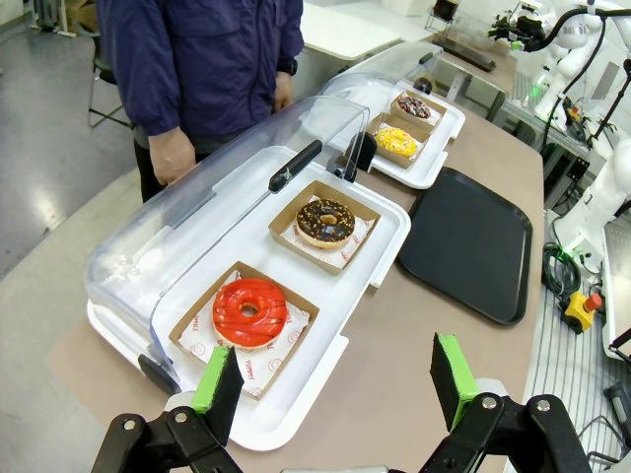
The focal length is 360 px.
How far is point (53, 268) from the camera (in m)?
1.29
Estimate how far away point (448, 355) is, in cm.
11.8
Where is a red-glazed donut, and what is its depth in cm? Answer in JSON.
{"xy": [254, 295], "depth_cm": 43.4}
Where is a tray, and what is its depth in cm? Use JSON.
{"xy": [469, 238], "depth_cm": 64.6}
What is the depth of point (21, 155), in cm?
164.3
